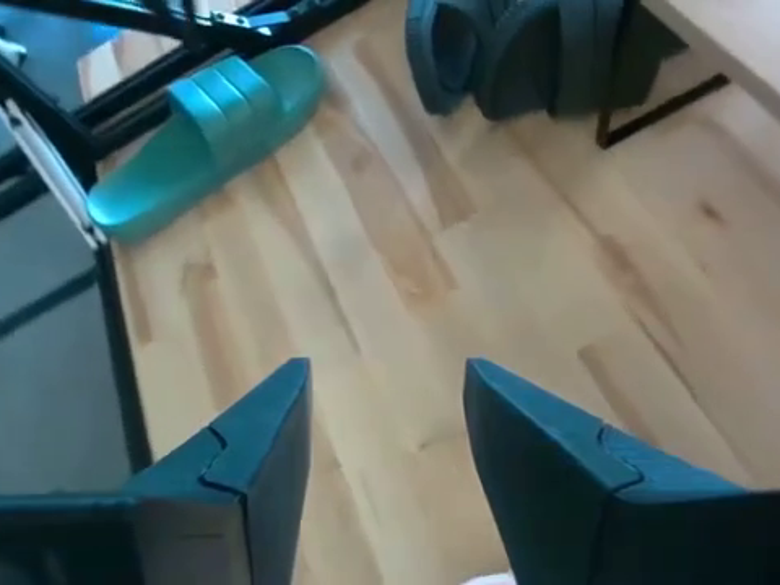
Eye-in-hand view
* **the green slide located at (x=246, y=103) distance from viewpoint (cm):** 46.2
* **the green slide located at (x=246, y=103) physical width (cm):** 9.3
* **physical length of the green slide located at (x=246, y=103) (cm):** 25.8
